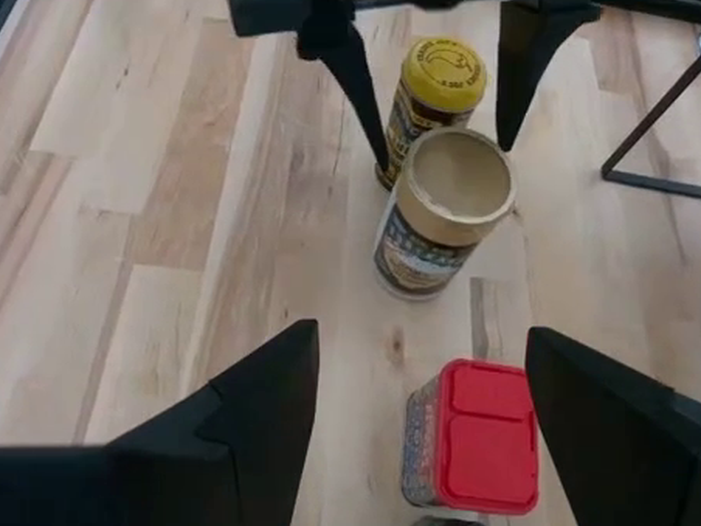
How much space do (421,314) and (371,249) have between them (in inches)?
2.24

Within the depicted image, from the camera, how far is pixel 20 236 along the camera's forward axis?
32.6 centimetres

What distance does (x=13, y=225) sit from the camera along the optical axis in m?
0.328

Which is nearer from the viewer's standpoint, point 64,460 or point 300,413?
point 64,460

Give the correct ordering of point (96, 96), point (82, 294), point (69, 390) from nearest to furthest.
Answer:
point (69, 390), point (82, 294), point (96, 96)

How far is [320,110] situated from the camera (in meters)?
0.397

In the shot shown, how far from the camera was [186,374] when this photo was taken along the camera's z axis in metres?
0.302

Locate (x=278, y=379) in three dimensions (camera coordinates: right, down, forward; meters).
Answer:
(-0.011, 0.018, 0.078)

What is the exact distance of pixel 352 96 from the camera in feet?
0.774

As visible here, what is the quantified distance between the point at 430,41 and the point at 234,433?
280 millimetres

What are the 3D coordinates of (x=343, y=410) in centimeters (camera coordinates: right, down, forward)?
(-0.4, 8.8, 30.3)

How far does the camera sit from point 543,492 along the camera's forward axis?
0.295 m

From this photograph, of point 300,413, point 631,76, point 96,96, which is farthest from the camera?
point 631,76

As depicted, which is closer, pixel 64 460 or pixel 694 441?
pixel 64 460

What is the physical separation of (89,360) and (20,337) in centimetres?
4.2

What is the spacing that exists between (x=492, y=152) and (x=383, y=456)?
183 millimetres

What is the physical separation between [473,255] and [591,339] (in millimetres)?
101

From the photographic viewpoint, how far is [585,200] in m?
0.392

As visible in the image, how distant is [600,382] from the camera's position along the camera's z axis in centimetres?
7.6

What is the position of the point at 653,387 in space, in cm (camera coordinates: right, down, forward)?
(4.6, 1.9, 7.4)

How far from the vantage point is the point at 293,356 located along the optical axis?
0.284ft

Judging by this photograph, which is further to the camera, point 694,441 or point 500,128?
point 500,128

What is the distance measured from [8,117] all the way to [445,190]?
314 millimetres
